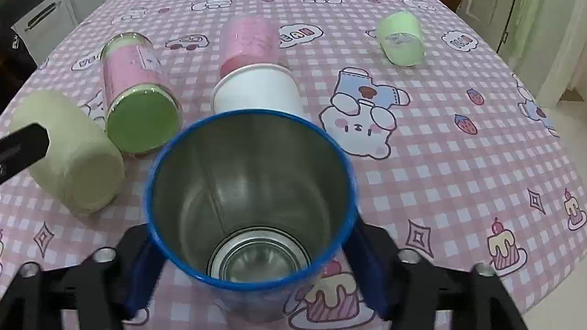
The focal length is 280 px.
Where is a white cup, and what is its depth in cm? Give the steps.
Pixel: (257, 85)
Edge pixels: (215, 87), (298, 91)
Apparent size = √((298 − 215)² + (91 − 87)²) = 83 px
Real size ≈ 6.0 cm
Distance from the camera = focal length × real size ÷ apparent size = 280 × 6.0 ÷ 83 = 20.2 cm
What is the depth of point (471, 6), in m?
1.621
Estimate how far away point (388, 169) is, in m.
0.213
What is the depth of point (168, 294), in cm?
15.6
